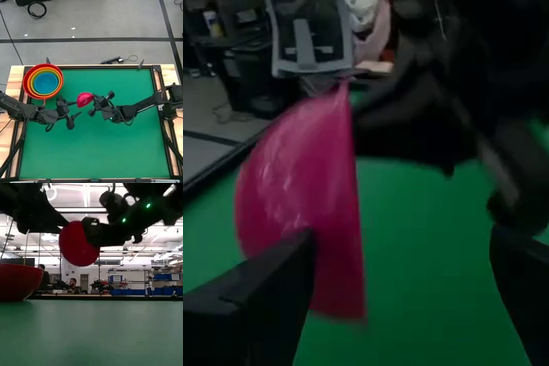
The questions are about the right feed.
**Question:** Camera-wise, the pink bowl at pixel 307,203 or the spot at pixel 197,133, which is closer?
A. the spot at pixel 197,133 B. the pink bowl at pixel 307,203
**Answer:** B. the pink bowl at pixel 307,203

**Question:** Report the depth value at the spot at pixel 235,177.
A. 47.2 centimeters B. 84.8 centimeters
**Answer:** A. 47.2 centimeters

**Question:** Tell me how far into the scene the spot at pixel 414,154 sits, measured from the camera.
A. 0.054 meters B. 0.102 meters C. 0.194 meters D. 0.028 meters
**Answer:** C. 0.194 meters

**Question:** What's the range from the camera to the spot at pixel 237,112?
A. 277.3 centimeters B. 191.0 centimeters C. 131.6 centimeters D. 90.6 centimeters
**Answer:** A. 277.3 centimeters

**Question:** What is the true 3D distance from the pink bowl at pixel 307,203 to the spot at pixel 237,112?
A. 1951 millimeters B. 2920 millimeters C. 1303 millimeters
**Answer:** B. 2920 millimeters

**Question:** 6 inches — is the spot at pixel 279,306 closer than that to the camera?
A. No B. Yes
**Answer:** B. Yes

